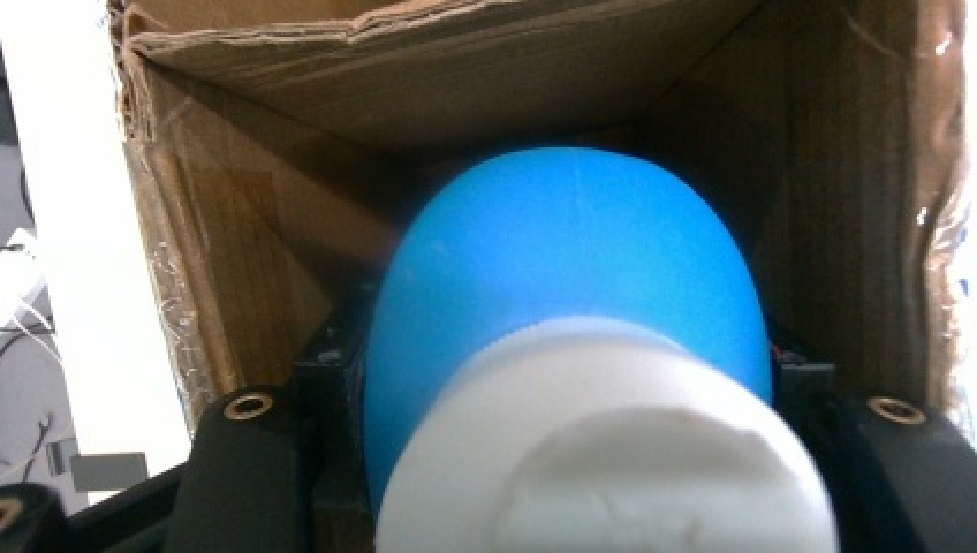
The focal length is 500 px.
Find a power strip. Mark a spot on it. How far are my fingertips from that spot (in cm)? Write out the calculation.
Where the fingertips would meet: pixel (531, 310), depth ≈ 11.4 cm
Power strip: pixel (21, 275), depth ≈ 98.9 cm
Forward = object depth − fingertip depth = 98.9 − 11.4 = 87.5 cm
Right of the fingertips ≈ -94.1 cm
Down from the fingertips ≈ -1.2 cm
Straight-line distance = √(forward² + right² + down²) = √(87.5² + (-94.1)² + (-1.2)²) = 128.5 cm
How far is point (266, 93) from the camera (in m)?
0.083
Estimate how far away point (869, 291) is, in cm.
7.0
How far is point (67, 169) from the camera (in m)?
0.264
